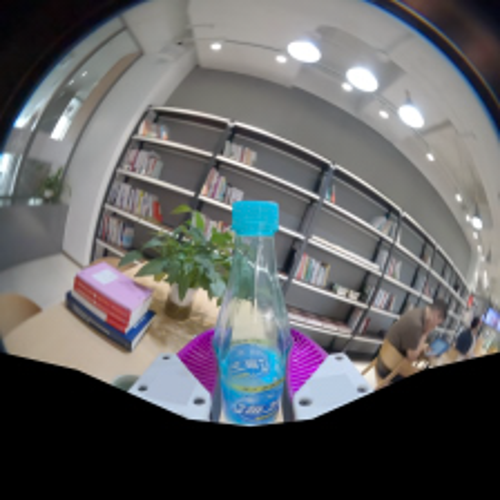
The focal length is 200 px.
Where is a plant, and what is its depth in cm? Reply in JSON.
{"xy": [190, 262], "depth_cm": 49.5}
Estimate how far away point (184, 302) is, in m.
0.606
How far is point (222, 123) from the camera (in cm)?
171.3
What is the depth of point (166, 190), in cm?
196.2
